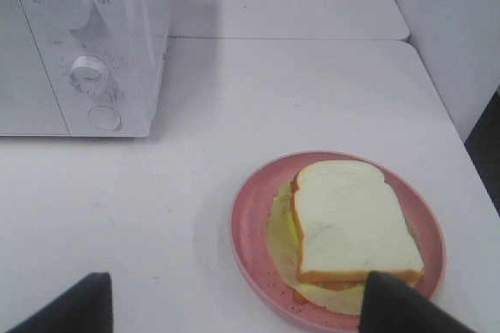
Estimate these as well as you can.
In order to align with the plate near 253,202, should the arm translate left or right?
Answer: Right
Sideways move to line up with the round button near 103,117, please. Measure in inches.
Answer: Left: 5.7 inches
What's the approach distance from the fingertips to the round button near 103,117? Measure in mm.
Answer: 392 millimeters
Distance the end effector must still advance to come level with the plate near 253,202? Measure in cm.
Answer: 32.5 centimeters
